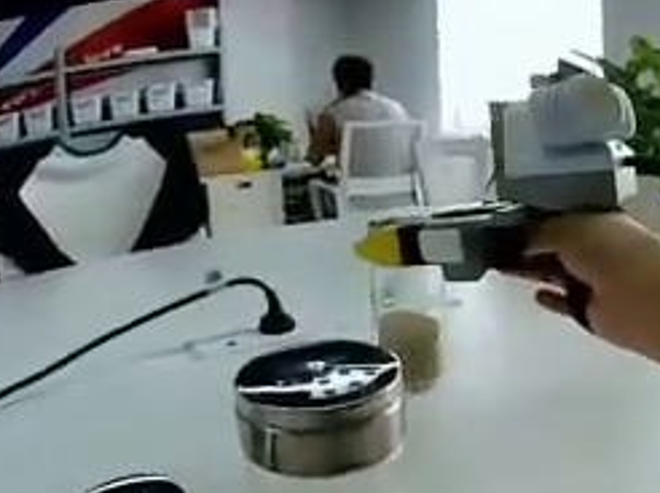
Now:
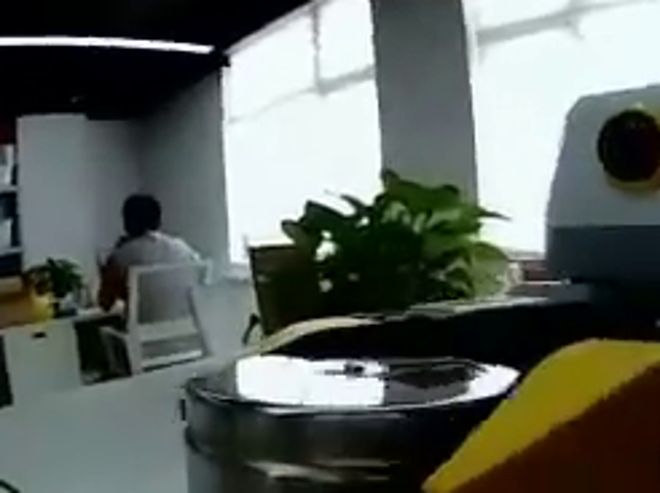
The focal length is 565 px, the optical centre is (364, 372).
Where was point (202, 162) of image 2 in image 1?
[415, 28]
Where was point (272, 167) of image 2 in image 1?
[489, 36]
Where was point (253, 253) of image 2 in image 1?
[495, 108]
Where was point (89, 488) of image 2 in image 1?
[338, 302]
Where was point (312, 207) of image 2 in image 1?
[563, 64]
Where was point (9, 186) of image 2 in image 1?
[212, 46]
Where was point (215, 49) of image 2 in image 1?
out of view
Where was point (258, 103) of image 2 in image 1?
out of view
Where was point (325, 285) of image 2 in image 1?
hidden
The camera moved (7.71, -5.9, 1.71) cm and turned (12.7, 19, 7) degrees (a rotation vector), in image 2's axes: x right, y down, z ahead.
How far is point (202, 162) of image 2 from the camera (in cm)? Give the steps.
Same point in image 1: (415, 28)
Lens distortion: too large to triangulate
Depth by eye: about 443.5 cm
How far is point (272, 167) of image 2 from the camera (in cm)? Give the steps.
Same point in image 1: (489, 36)
Lens distortion: too large to triangulate
Depth by eye: about 384.1 cm
